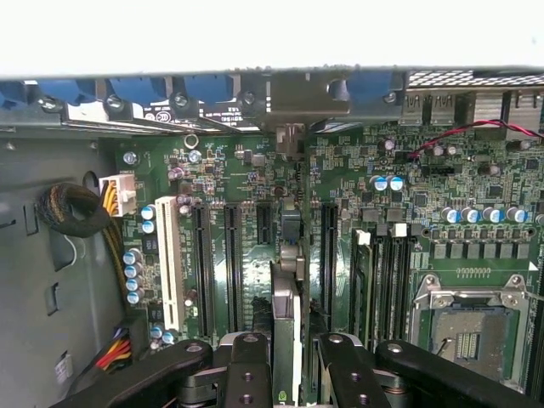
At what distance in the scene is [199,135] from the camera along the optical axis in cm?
20.7

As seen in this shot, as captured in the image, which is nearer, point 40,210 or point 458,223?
point 40,210

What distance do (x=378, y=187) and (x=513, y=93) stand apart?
8.2 centimetres

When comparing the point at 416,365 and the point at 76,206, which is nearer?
the point at 416,365

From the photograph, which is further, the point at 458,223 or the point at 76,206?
the point at 458,223

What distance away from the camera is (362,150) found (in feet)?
0.68

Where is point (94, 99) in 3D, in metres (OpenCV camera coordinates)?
(-0.051, -0.031, 0.096)

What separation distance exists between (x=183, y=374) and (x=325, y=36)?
89 millimetres

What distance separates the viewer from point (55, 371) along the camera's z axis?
169 mm

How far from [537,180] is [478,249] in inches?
2.22

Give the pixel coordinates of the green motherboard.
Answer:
(255, 254)

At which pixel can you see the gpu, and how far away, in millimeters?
(287, 320), 129 millimeters

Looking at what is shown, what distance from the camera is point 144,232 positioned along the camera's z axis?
22.0 cm

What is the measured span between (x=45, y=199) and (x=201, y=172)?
8.6 centimetres

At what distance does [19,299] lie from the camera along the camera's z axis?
146mm

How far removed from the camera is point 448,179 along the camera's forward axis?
207mm

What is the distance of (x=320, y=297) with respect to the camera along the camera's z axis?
22.1 centimetres

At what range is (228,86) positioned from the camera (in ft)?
0.29

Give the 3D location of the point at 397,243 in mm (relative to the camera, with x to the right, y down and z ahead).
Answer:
(79, 22, 208)

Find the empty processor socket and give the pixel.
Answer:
(468, 327)
